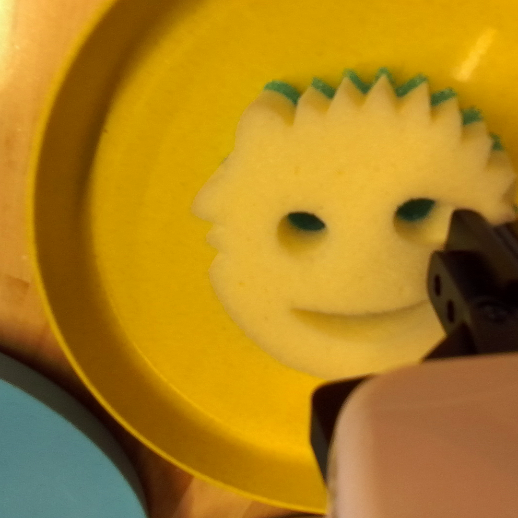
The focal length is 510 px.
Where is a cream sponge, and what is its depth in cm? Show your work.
Location: (338, 269)
Edge pixels: (265, 352), (429, 85)
Apparent size = √((429 − 265)² + (352 − 85)²) = 313 px
Physical size ≈ 10.0 cm
Distance from the camera = focal length × physical size / apparent size = 510 × 10.0 / 313 = 16.3 cm
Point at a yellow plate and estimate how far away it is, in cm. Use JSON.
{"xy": [141, 298], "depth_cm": 21.6}
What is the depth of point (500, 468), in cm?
6.3
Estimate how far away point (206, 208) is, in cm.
16.0
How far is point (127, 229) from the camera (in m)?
0.20
